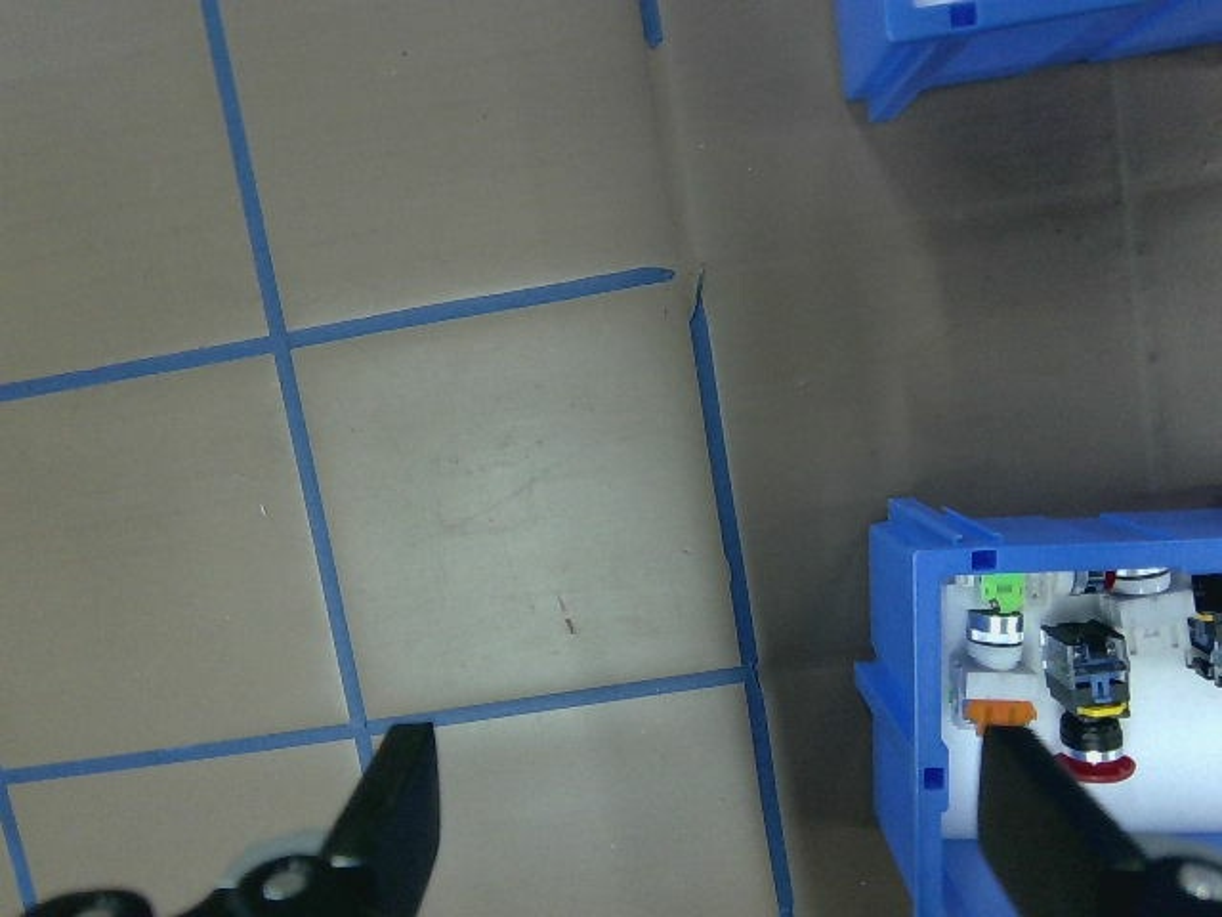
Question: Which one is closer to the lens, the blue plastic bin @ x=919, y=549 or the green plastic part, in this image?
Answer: blue plastic bin

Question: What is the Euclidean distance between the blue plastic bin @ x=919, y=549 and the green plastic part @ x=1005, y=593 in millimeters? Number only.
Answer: 107

